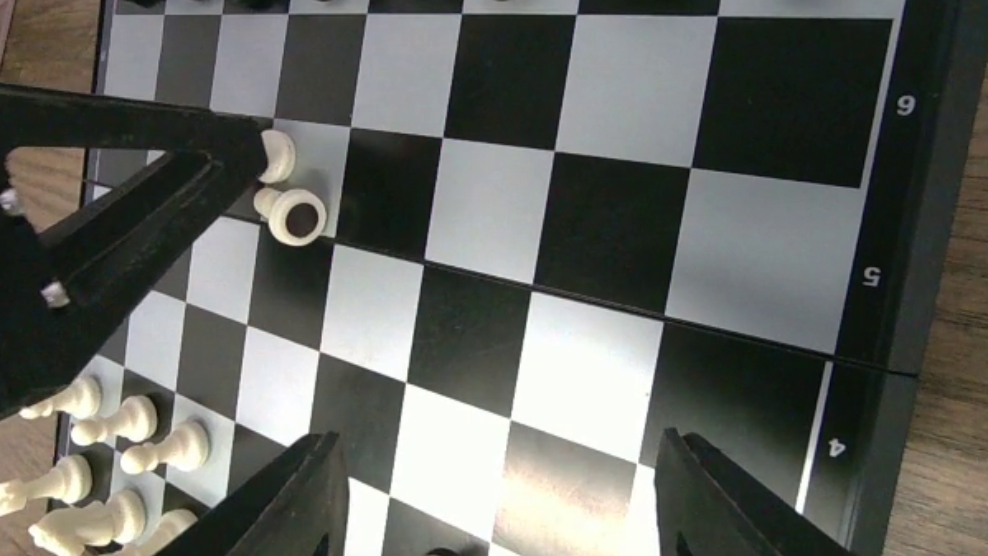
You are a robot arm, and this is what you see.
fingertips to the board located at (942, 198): 7.9 cm right, then 3.0 cm up, then 3.6 cm forward
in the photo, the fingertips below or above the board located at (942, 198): below
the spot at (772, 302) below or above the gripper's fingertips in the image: above
